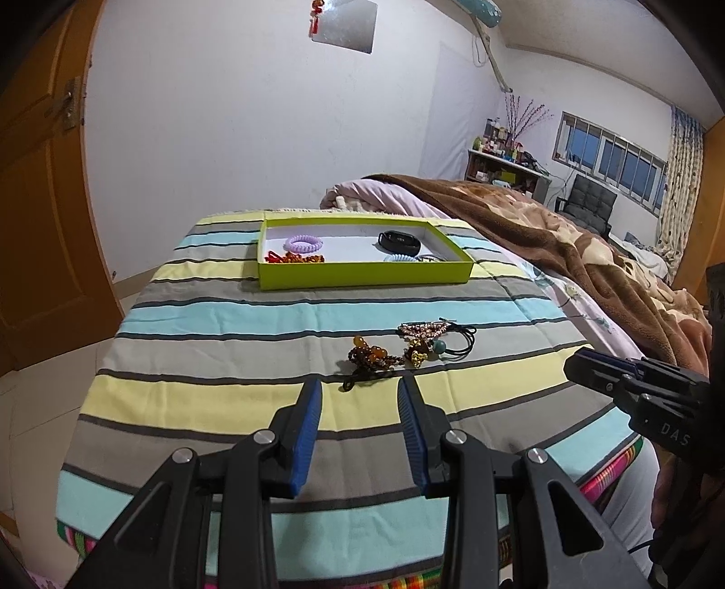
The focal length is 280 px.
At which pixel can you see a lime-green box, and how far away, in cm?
(363, 274), 32.3 cm

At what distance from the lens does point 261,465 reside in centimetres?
6.8

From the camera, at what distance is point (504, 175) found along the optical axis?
2133mm

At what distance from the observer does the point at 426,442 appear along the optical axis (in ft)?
0.25

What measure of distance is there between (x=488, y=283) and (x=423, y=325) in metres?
0.17

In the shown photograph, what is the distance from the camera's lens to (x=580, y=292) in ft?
1.61

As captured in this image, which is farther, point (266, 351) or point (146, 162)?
point (146, 162)

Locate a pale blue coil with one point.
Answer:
(401, 258)

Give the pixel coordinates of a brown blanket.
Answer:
[567, 235]

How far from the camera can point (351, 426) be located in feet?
0.62

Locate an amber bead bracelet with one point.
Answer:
[367,355]

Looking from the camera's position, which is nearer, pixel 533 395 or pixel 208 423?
pixel 208 423

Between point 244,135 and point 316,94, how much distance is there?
43.9cm

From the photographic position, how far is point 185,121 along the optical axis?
81.9 cm

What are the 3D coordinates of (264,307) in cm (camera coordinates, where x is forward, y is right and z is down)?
(28.1, -9.8, -0.4)

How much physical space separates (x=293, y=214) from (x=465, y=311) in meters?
0.37

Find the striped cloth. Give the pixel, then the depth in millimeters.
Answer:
(227, 317), 260 millimeters

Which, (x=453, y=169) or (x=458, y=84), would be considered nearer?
(x=458, y=84)

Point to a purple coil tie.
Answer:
(302,244)

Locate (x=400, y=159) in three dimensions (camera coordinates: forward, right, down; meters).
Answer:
(1.714, 0.296, -1.059)

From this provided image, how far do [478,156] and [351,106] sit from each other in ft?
4.91

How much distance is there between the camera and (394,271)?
331mm

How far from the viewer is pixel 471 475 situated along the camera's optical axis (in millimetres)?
61
